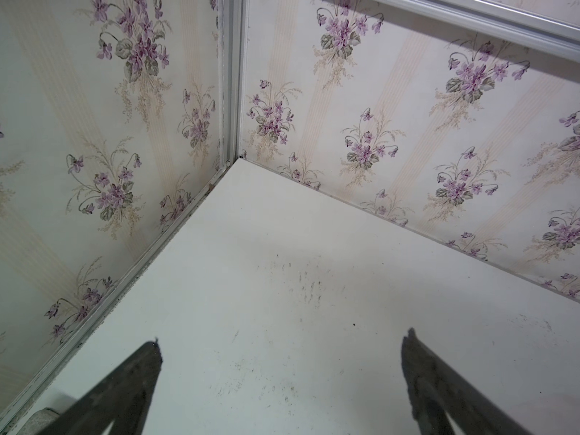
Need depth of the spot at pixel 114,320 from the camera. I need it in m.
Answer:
0.357
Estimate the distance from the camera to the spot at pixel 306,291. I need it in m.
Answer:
0.449
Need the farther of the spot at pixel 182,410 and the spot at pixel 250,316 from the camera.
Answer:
spot at pixel 250,316
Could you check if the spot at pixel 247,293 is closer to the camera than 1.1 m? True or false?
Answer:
True.
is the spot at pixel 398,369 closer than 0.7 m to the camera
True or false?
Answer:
True.
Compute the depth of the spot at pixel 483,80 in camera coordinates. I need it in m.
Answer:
0.413
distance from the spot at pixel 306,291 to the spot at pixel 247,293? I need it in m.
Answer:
0.108
